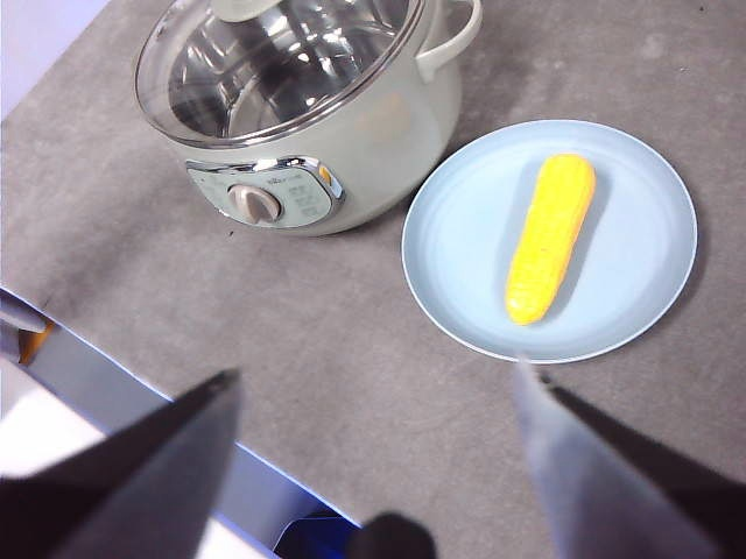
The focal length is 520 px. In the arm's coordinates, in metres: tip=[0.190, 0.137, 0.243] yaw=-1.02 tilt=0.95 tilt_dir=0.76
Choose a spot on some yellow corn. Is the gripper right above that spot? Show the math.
Yellow corn: pixel (565, 183)
Going straight down, the gripper lands at: (485, 510)
Offset right in the picture ≈ 0.081 m
Offset up in the picture ≈ 0.200 m
Picture right, in the arm's axes = (cos(yaw), sin(yaw)) = (cos(-1.02), sin(-1.02)) = (0.523, -0.852)
Picture up, in the arm's axes = (-sin(yaw), cos(yaw)) = (0.852, 0.523)
Move = offset right × picture right + offset up × picture up = 0.081 × (0.523, -0.852) + 0.200 × (0.852, 0.523) = (0.213, 0.036) m
Goal = tip + move = (0.190, 0.137) + (0.213, 0.036) = (0.403, 0.173) m
Distance to move = √(0.213² + 0.036²) = 0.216 m
Lined up (within 0.02 m)? 0.216 ≥ 0.02, so no
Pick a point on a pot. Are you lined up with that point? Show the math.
Pot: pixel (307, 113)
Going straight down, the gripper lands at: (485, 510)
Offset right in the picture ≈ -0.075 m
Offset up in the picture ≈ 0.215 m
Picture right, in the arm's axes = (cos(yaw), sin(yaw)) = (cos(-1.02), sin(-1.02)) = (0.523, -0.852)
Picture up, in the arm's axes = (-sin(yaw), cos(yaw)) = (0.852, 0.523)
Move = offset right × picture right + offset up × picture up = -0.075 × (0.523, -0.852) + 0.215 × (0.852, 0.523) = (0.144, 0.176) m
Goal = tip + move = (0.190, 0.137) + (0.144, 0.176) = (0.334, 0.313) m
Distance to move = √(0.144² + 0.176²) = 0.227 m
Lined up (within 0.02 m)? 0.227 ≥ 0.02, so no
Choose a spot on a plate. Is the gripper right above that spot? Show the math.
Plate: pixel (635, 247)
Going straight down, the gripper lands at: (485, 510)
Offset right in the picture ≈ 0.121 m
Offset up in the picture ≈ 0.163 m
Picture right, in the arm's axes = (cos(yaw), sin(yaw)) = (cos(-1.02), sin(-1.02)) = (0.523, -0.852)
Picture up, in the arm's axes = (-sin(yaw), cos(yaw)) = (0.852, 0.523)
Move = offset right × picture right + offset up × picture up = 0.121 × (0.523, -0.852) + 0.163 × (0.852, 0.523) = (0.202, -0.018) m
Goal = tip + move = (0.190, 0.137) + (0.202, -0.018) = (0.392, 0.119) m
Distance to move = √(0.202² + (-0.018)²) = 0.203 m
Lined up (within 0.02 m)? 0.203 ≥ 0.02, so no
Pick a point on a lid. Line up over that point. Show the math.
Lid: pixel (222, 84)
Going straight down, the gripper lands at: (485, 510)
Offset right in the picture ≈ -0.188 m
Offset up in the picture ≈ 0.343 m
Picture right, in the arm's axes = (cos(yaw), sin(yaw)) = (cos(-1.02), sin(-1.02)) = (0.523, -0.852)
Picture up, in the arm's axes = (-sin(yaw), cos(yaw)) = (0.852, 0.523)
Move = offset right × picture right + offset up × picture up = -0.188 × (0.523, -0.852) + 0.343 × (0.852, 0.523) = (0.194, 0.340) m
Goal = tip + move = (0.190, 0.137) + (0.194, 0.340) = (0.384, 0.477) m
Distance to move = √(0.194² + 0.340²) = 0.391 m
Lined up before moving (within 0.02 m)? 0.391 ≥ 0.02, so no
